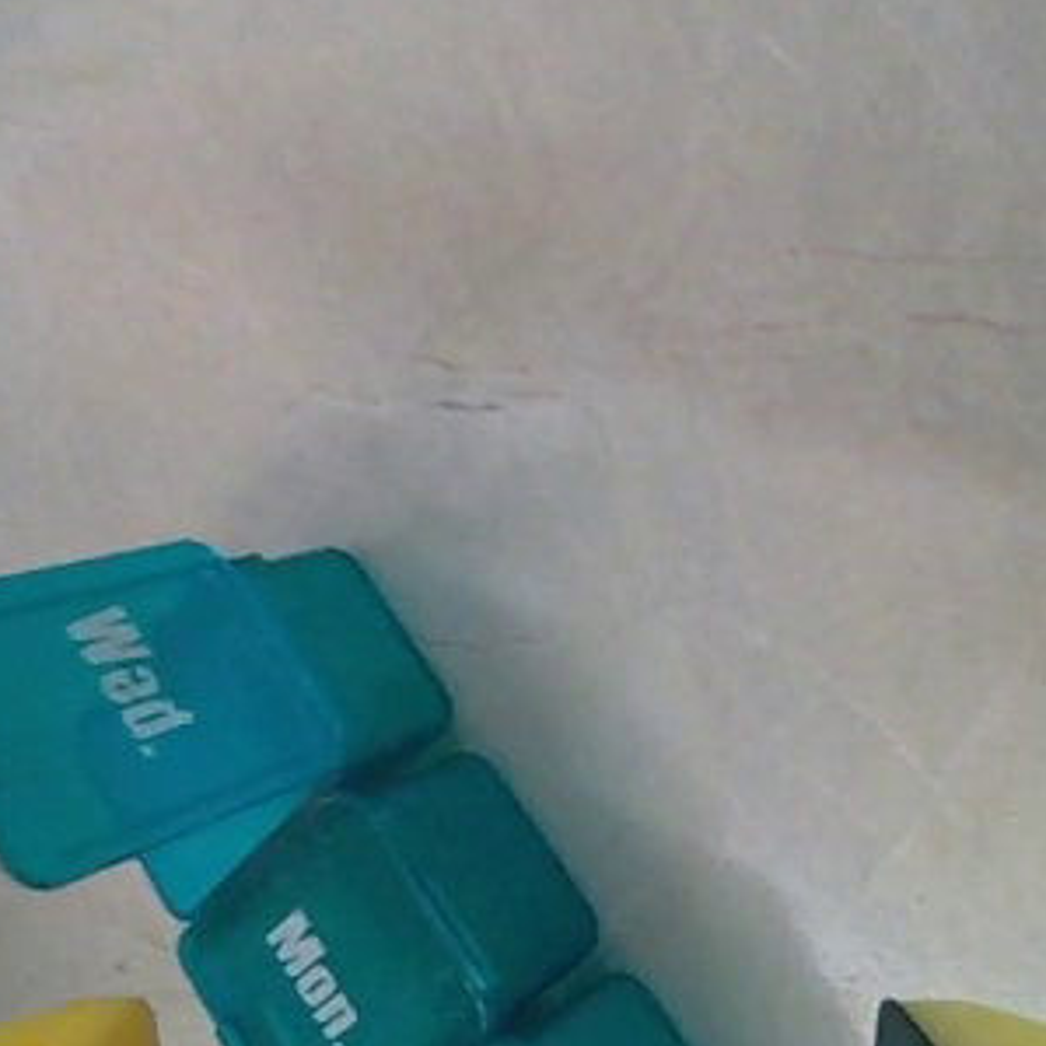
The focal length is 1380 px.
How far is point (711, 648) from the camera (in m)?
0.136
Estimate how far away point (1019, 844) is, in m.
0.121
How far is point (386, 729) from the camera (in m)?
0.146
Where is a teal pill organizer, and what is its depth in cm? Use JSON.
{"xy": [411, 911], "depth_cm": 13.5}
